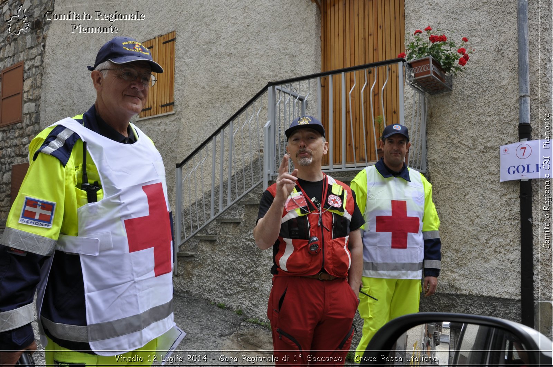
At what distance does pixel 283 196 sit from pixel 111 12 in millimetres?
8501

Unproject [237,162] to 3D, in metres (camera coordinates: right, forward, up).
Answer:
(-0.61, 6.68, 0.34)

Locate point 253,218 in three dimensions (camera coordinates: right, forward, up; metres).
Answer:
(-0.27, 5.04, -0.41)

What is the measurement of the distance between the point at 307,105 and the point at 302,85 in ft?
1.43

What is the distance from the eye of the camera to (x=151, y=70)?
76.9 inches

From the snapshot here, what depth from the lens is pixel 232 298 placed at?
16.6 ft

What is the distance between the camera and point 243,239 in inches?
200

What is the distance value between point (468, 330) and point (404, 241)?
1.93 m

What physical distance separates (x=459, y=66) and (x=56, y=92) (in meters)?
8.59

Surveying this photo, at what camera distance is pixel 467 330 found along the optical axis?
1104mm

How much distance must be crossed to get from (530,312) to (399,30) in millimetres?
3571

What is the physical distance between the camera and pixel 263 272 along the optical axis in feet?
15.9

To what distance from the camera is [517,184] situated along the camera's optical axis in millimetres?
3955

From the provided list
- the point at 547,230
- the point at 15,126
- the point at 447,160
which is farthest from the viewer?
the point at 15,126

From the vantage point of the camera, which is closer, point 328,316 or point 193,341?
point 328,316

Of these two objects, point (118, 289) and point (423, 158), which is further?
point (423, 158)

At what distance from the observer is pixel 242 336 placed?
4.45 m

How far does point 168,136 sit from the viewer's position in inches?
308

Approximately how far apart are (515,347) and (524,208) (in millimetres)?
3351

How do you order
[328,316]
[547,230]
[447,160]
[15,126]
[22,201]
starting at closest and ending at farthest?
[22,201] → [328,316] → [547,230] → [447,160] → [15,126]

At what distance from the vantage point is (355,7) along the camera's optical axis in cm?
592

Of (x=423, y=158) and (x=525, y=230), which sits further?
(x=423, y=158)

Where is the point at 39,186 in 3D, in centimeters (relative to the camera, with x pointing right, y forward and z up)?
(-86, 154, -1)
